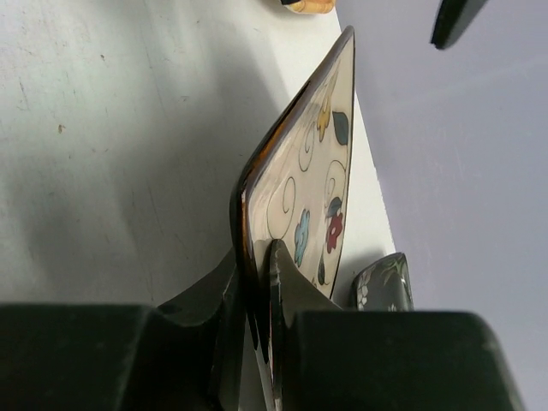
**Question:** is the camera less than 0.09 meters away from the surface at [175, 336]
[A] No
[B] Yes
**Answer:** [B]

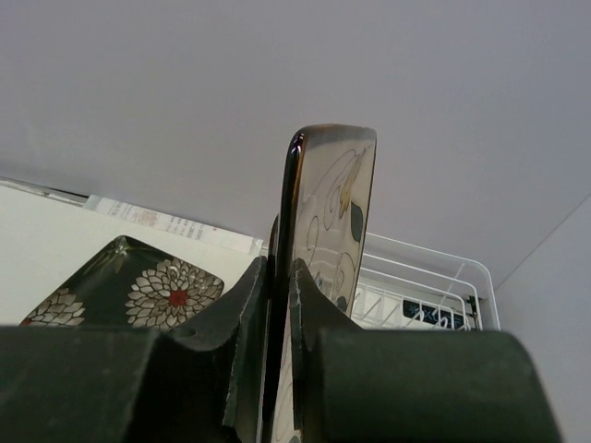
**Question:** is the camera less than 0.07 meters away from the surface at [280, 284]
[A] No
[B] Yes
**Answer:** [A]

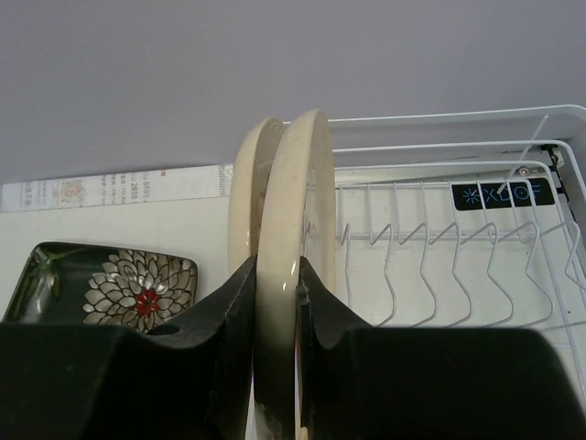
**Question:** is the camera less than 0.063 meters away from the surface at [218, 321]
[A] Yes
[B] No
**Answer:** [B]

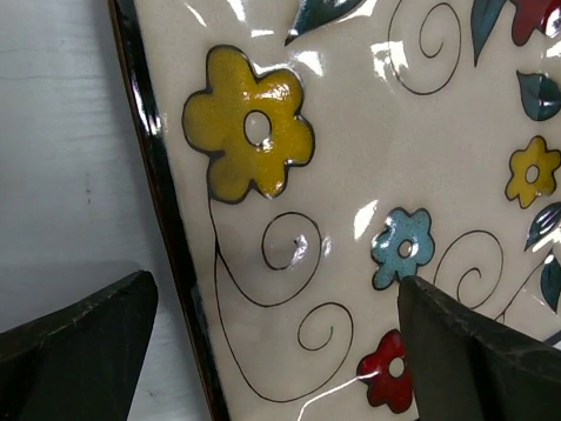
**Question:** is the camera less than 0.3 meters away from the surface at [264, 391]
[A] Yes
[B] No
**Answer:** [A]

